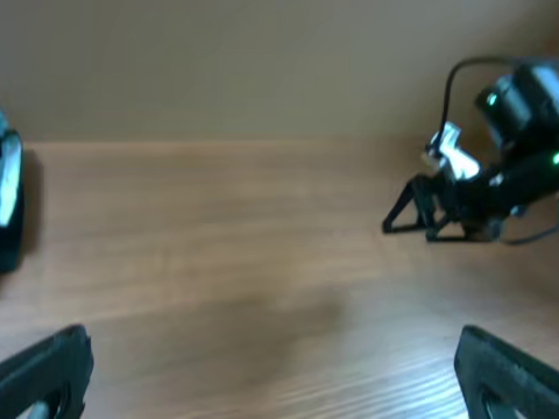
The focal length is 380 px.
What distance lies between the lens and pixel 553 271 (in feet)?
2.364

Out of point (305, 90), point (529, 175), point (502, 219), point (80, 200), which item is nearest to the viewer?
point (529, 175)

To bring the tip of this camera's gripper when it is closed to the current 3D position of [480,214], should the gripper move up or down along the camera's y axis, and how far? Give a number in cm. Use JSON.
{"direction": "up", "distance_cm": 2.8}

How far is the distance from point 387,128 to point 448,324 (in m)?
0.515

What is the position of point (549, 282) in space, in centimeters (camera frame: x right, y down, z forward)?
(50.2, 13.6, 69.9)

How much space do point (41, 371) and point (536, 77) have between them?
0.437 metres

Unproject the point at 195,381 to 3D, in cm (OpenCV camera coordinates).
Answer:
(-10.1, 20.5, 44.8)

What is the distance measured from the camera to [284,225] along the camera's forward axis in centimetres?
65.6

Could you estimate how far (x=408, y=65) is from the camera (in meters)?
0.807

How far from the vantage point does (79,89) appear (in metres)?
0.630

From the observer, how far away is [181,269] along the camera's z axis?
55.0 cm

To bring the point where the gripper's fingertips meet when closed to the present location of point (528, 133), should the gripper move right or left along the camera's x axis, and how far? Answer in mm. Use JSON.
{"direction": "right", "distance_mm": 244}

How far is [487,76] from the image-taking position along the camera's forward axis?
90.2 cm

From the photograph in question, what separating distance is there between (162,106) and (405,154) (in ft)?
1.822

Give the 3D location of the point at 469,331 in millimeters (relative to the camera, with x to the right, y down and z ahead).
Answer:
(46, 29, 90)

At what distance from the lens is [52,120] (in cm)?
65.6

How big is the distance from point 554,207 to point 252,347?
0.797 meters

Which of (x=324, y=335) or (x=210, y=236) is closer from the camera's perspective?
(x=324, y=335)

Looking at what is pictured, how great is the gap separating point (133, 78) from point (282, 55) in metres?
0.268

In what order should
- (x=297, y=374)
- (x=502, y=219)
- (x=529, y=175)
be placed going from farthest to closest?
(x=297, y=374)
(x=502, y=219)
(x=529, y=175)

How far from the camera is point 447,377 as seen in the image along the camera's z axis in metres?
0.522

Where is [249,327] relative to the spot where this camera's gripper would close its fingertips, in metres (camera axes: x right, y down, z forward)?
(-0.039, 0.126, 0.415)

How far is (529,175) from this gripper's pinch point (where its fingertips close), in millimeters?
372

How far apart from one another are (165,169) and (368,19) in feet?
1.521

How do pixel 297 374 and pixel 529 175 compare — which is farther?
pixel 297 374

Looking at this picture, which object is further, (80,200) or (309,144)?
(309,144)

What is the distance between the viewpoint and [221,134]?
2.601 ft
